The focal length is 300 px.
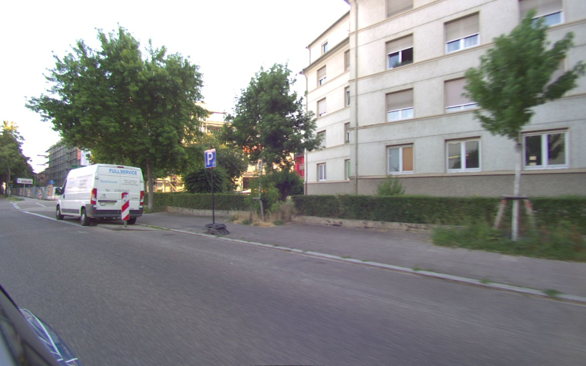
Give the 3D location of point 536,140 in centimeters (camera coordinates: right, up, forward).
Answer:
(1427, 233, 1751)

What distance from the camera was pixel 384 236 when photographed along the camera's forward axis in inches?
376

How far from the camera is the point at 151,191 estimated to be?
20412mm

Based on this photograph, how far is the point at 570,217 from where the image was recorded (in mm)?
7471

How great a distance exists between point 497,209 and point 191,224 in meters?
11.3

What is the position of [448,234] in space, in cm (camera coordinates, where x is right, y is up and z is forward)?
(427, -136, 812)

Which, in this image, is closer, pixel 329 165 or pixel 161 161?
pixel 161 161

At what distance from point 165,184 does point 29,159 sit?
47.5 metres

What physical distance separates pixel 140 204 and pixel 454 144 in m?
17.8

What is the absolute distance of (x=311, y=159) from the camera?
99.8 ft

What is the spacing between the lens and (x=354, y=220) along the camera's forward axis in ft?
36.5

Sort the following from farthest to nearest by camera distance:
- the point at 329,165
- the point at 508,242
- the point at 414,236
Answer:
the point at 329,165 > the point at 414,236 > the point at 508,242

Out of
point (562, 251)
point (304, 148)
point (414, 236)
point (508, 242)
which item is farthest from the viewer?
point (304, 148)

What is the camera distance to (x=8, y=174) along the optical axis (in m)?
63.0

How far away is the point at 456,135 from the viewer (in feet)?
50.5

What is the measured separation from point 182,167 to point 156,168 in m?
1.69

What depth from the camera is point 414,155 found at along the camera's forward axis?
16.9m

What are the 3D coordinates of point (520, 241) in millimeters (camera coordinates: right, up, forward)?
(5362, -1339, 7043)

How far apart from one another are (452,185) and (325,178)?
14.0m

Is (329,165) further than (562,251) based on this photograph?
Yes

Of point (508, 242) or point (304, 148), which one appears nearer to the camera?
point (508, 242)

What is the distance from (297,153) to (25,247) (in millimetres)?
9111

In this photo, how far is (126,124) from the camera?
61.5ft
